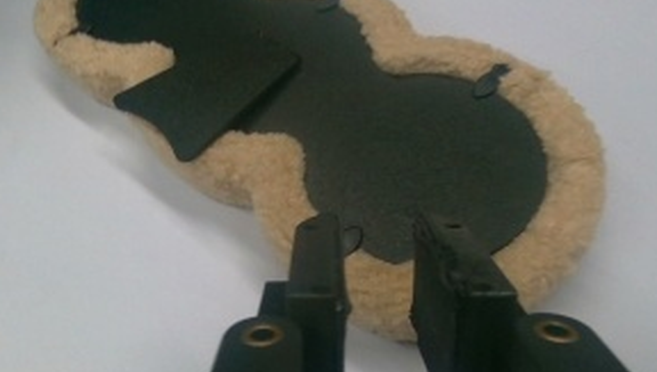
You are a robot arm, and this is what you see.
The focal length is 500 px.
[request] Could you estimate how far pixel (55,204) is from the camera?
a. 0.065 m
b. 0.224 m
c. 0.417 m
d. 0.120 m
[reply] b
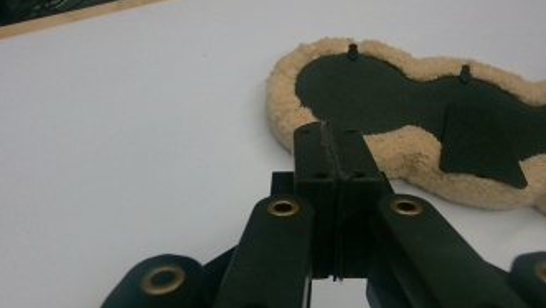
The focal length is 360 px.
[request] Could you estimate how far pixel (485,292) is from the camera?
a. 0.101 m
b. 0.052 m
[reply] b
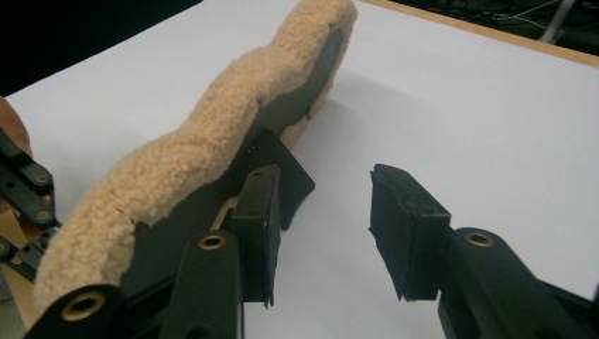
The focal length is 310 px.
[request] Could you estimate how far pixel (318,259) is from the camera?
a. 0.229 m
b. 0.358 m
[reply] a
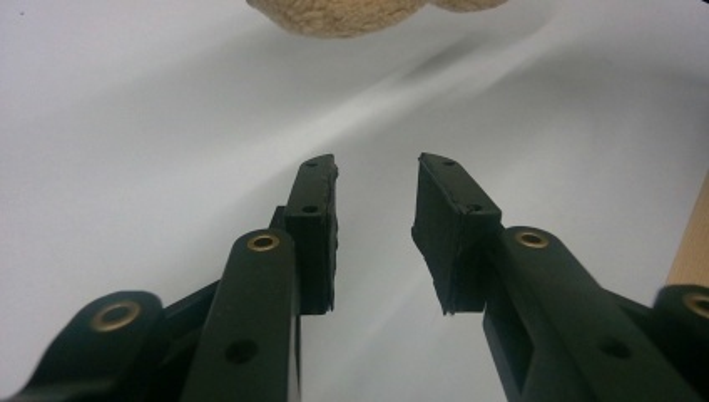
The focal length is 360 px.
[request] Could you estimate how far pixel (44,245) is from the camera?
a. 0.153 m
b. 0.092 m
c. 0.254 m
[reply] a
